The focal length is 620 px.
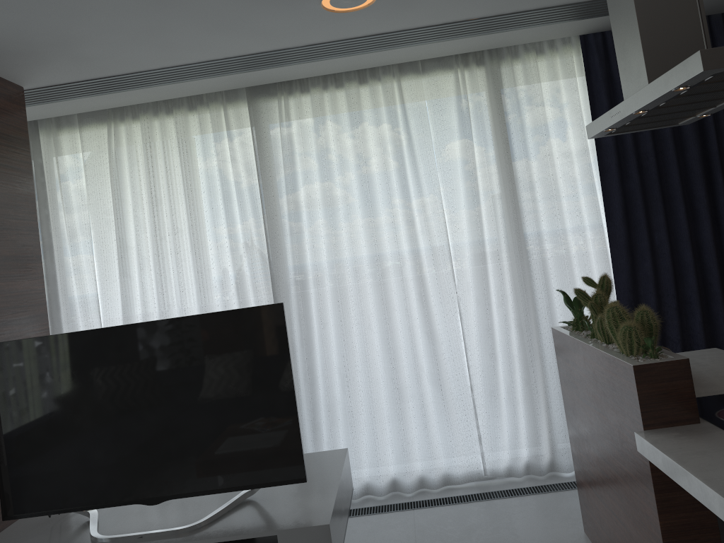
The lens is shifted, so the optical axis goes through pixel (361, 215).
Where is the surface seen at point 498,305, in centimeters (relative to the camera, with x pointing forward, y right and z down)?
(376, 82, 54)

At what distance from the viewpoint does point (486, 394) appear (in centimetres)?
372

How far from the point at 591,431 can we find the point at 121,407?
1.91m

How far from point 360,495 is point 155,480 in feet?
5.28

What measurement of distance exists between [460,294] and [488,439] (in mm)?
869

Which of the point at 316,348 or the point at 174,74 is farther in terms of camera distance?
the point at 316,348

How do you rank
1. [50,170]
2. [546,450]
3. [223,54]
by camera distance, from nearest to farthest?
[223,54], [546,450], [50,170]

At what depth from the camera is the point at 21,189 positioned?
3110 mm

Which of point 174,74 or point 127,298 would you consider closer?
point 174,74

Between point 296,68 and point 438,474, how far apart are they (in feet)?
8.28

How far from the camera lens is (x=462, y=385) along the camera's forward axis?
3723 mm

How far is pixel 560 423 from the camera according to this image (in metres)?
3.66

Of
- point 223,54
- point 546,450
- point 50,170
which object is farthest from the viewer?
point 50,170

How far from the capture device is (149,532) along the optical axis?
7.66 feet

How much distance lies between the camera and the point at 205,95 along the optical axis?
156 inches

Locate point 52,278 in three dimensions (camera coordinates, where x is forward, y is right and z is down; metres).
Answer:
(3.93, -1.95, 0.40)

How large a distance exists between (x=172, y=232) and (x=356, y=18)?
180 centimetres

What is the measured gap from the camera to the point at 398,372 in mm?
3725

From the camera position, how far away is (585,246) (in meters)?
3.72

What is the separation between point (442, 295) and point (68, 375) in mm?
2083

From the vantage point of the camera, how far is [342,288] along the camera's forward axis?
3772mm

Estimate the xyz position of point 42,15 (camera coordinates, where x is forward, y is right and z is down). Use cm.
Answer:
(249, -127, -80)

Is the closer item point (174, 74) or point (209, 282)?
point (174, 74)
